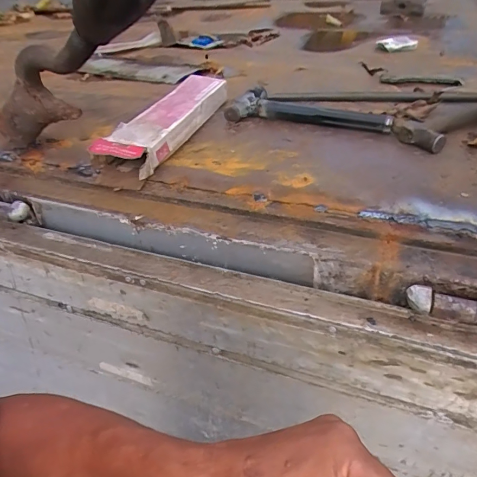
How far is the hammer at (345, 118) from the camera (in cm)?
60.4
